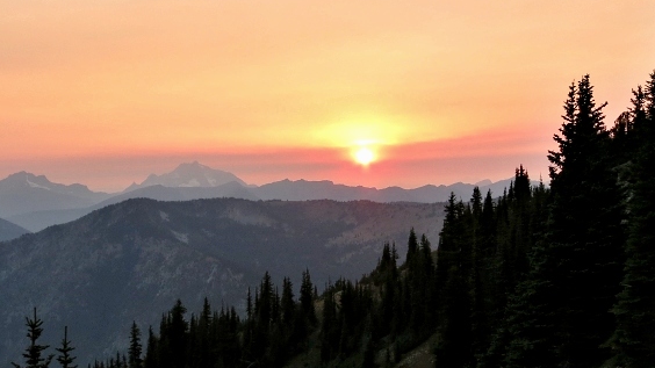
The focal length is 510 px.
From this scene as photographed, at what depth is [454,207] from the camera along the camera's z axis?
7411 cm

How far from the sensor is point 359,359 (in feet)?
242

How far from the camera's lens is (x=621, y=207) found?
2620 cm

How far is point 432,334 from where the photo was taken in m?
64.0

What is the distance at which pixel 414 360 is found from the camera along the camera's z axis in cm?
5933

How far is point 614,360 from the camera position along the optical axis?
2248cm
